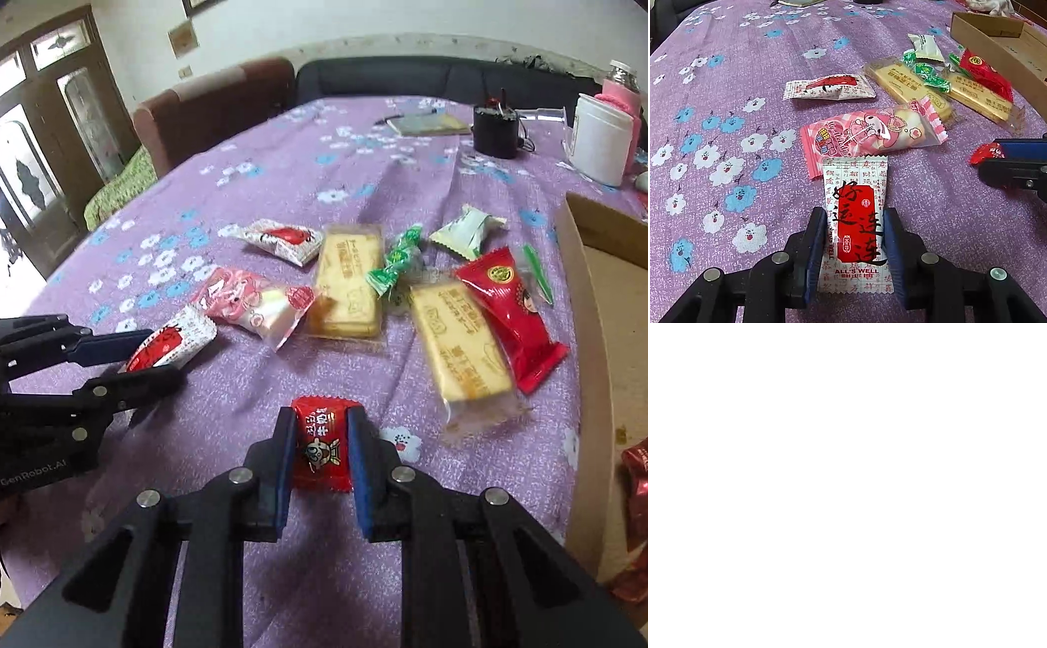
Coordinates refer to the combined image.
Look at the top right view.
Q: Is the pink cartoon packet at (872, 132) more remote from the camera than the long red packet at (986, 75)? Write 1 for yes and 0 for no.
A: 0
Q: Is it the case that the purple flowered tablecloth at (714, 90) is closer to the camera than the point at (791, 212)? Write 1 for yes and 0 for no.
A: 0
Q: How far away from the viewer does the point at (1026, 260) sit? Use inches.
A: I'd say 4.1 in.
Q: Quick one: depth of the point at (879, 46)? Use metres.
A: Approximately 0.235 m.
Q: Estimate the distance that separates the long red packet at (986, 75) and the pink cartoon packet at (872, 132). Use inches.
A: approx 5.5 in
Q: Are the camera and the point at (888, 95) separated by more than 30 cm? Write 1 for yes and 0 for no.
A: 0
